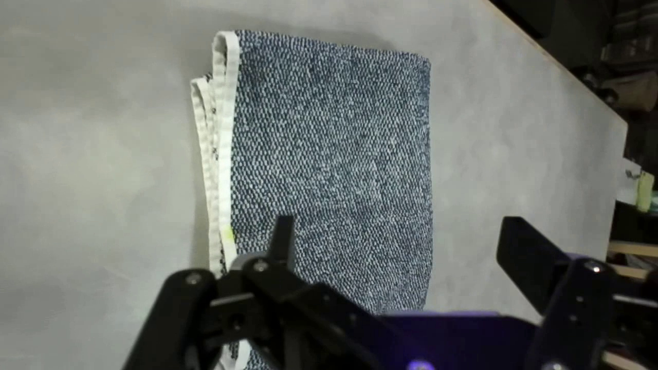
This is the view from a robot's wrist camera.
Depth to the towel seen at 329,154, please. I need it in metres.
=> I'd say 0.282 metres.
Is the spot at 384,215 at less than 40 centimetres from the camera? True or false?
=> True.
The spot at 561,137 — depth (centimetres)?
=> I'd say 58.6 centimetres.
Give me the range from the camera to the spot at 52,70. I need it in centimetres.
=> It's roughly 21.3 centimetres from the lens.
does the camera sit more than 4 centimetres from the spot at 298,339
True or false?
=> True.
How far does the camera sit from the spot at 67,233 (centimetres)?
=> Maybe 22.7 centimetres.
